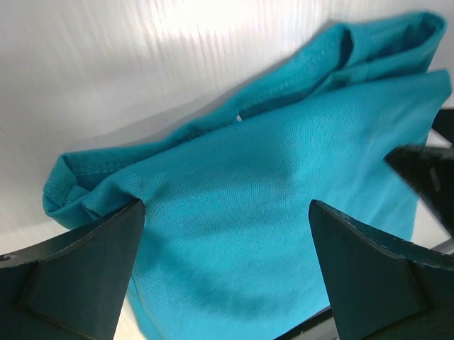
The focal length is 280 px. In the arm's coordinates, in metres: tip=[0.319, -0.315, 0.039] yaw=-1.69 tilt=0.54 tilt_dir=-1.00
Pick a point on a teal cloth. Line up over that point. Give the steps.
Teal cloth: at (228, 269)
Going straight down, the gripper lands at: (222, 205)
Offset right in the image: about 0.004 m
Offset up in the image: about -0.055 m
Image right, in the arm's axes = (cos(yaw), sin(yaw)) = (cos(-1.69), sin(-1.69)) = (-0.119, -0.993)
Image up, in the arm's axes = (-sin(yaw), cos(yaw)) = (0.993, -0.119)
Move = offset right * image right + offset up * image up = 0.004 * (-0.119, -0.993) + (-0.055) * (0.993, -0.119) = (-0.055, 0.003) m
Target = tip + move = (0.319, -0.315) + (-0.055, 0.003) = (0.264, -0.312) m
Length of the move = sqrt((-0.055)^2 + 0.003^2) = 0.055 m
Lined up before the move (within 0.02 m)? 0.055 >= 0.02, so no
